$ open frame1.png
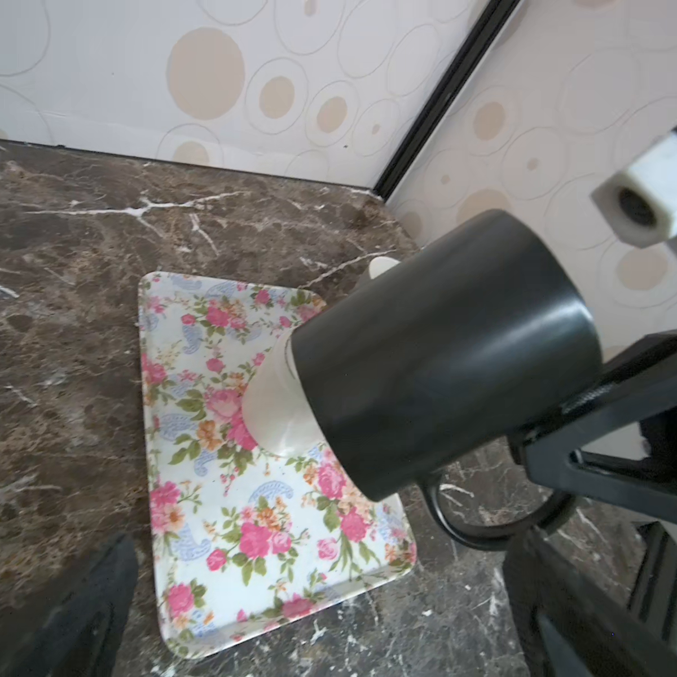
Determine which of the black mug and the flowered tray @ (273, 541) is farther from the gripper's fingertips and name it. The flowered tray.
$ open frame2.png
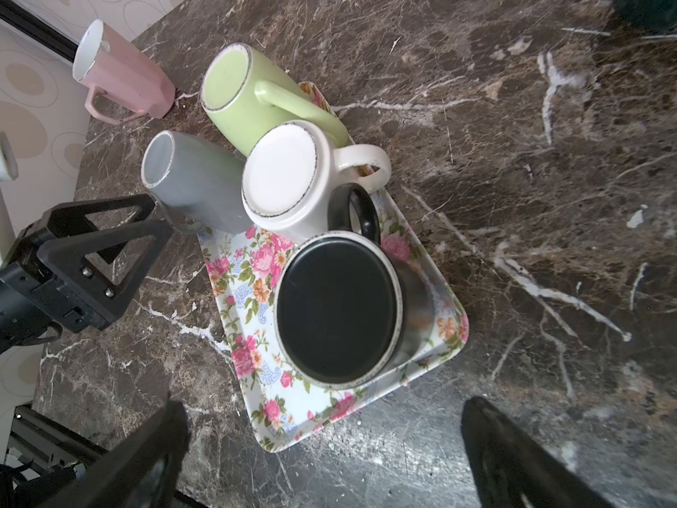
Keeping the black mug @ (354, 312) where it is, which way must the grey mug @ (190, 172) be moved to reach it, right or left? Right.
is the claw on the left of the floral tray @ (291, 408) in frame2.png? No.
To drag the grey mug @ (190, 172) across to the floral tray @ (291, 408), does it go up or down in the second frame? Down.
